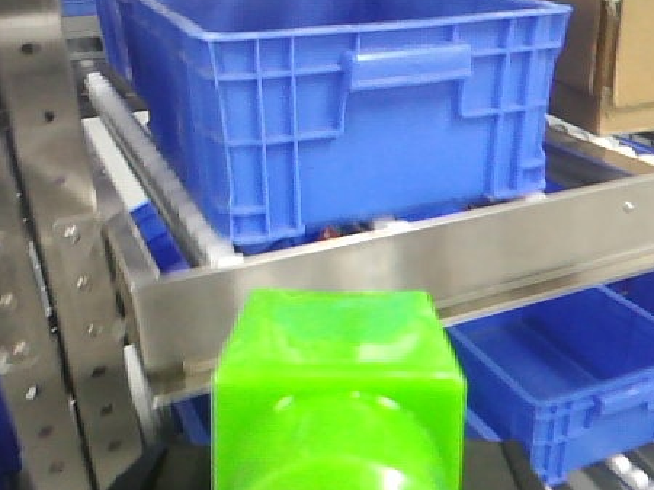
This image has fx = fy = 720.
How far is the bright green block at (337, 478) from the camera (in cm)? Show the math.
Real span ≈ 3.4 cm
Edge pixels: (212, 478), (462, 478)
Apparent span = 462 − 212 = 250 px
Distance = focal length × real span ÷ apparent span = 720 × 3.4 ÷ 250 = 9.8 cm
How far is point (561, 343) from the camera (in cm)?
139.1
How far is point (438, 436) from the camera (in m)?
0.098
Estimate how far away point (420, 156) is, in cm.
62.2
